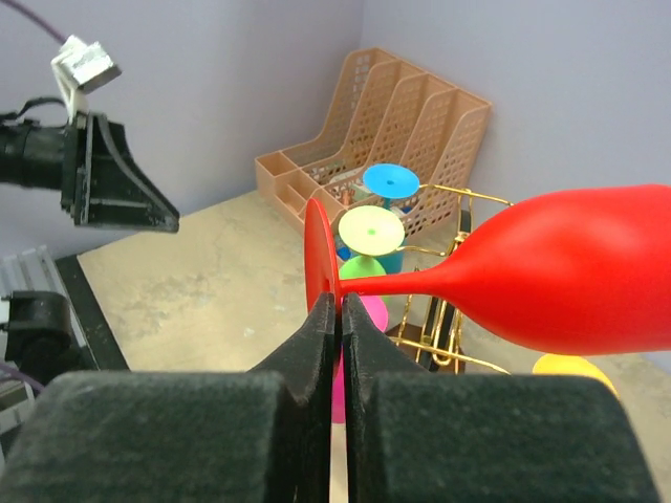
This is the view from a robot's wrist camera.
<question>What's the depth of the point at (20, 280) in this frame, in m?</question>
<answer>I'd say 0.703 metres.</answer>
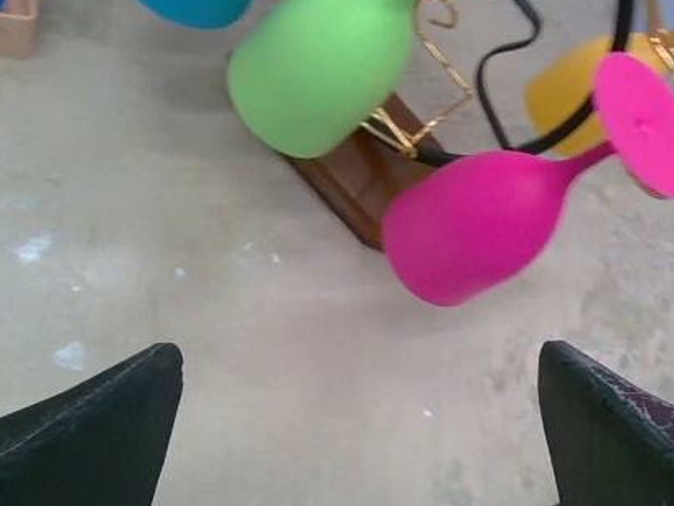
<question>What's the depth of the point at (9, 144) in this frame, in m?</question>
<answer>I'd say 0.416 metres.</answer>
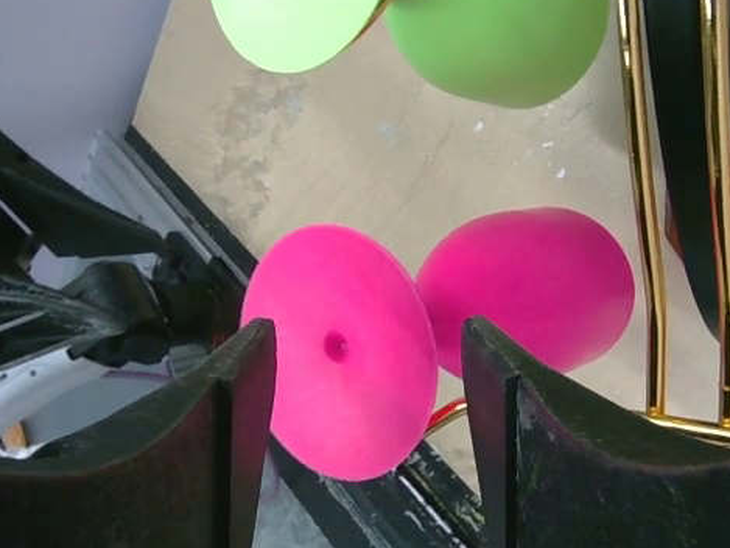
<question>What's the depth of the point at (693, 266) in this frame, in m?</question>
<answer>I'd say 0.129 metres.</answer>
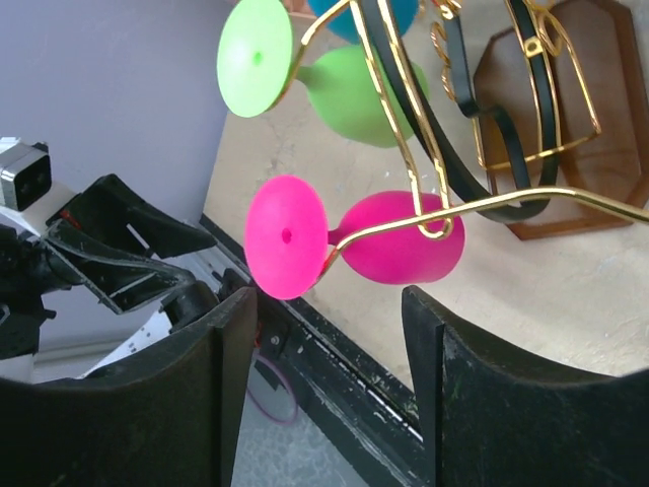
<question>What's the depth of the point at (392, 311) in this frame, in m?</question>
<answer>I'd say 0.506 metres.</answer>
